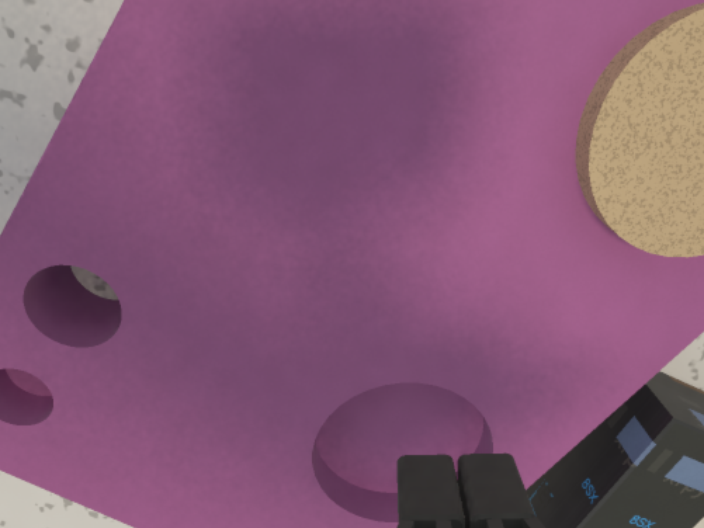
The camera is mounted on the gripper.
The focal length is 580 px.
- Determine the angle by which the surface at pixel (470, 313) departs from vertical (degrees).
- 90 degrees
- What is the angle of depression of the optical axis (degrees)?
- 67 degrees
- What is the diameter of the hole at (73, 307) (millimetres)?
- 22 mm
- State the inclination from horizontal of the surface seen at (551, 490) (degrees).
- 90 degrees
